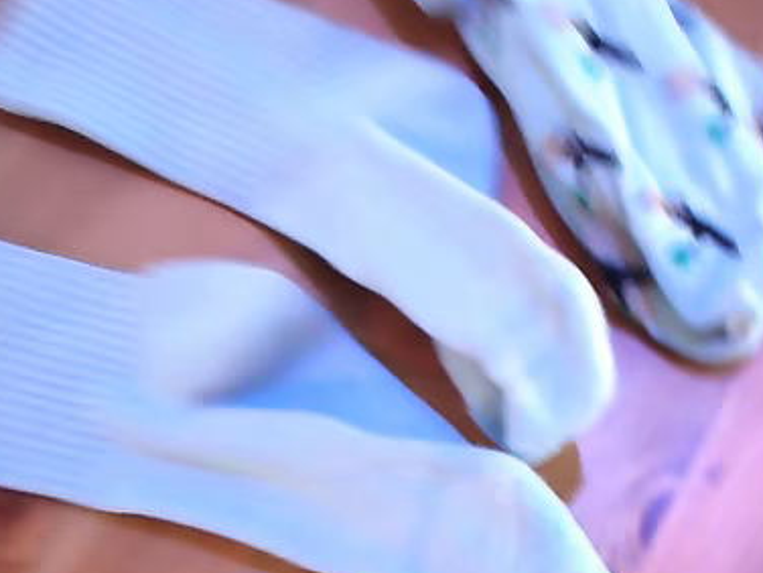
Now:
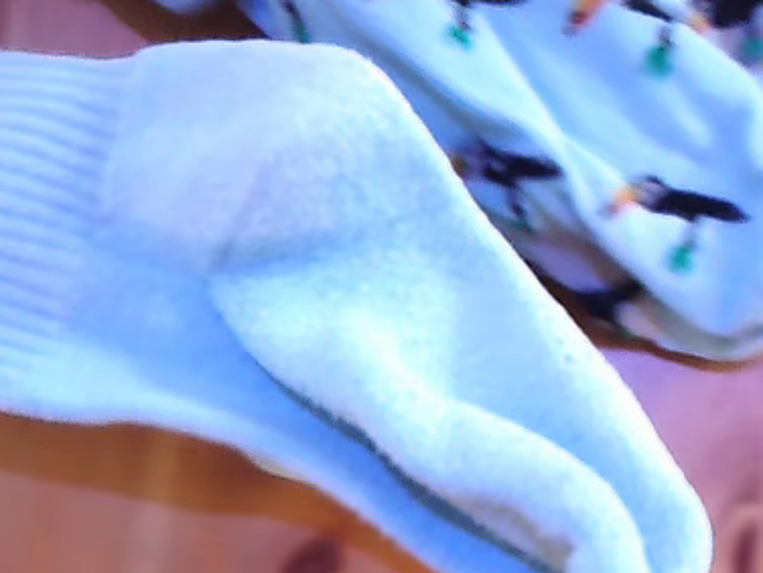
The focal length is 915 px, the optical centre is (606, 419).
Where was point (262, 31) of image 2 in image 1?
[464, 41]
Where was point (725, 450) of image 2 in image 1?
[669, 430]
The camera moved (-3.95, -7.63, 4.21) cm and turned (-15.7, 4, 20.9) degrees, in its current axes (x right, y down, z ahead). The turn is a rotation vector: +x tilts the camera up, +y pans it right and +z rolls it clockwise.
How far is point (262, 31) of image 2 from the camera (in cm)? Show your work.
Match in image 1: (464, 41)
Lens distortion: small
Corrected for the turn = (464, 41) rotated by (15.7, -4, -20.9) degrees = (169, -196)
Disparity in y = -196 - 31 = -227 px
Pixels from centre = -196 - 419 = -615 px
Depth = (focal length × move down - pixels from centre × move ahead) / disparity = (915 × (-7.63) - (-615) × 4.21) / (-227) = (-6981.45 - (-2589.15)) / (-227) = -4392.3 / (-227) = 19.3 cm
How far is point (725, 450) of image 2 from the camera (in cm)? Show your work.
Match in image 1: (669, 430)
Lens distortion: small
Corrected for the turn = (669, 430) rotated by (15.7, -4, -20.9) degrees = (560, 167)
Disparity in y = 167 - 450 = -283 px
Pixels from centre = 167 - 419 = -252 px
Depth = (focal length × move down - pixels from centre × move ahead) / disparity = (915 × (-7.63) - (-252) × 4.21) / (-283) = (-6981.45 - (-1060.92)) / (-283) = -5920.53 / (-283) = 20.9 cm
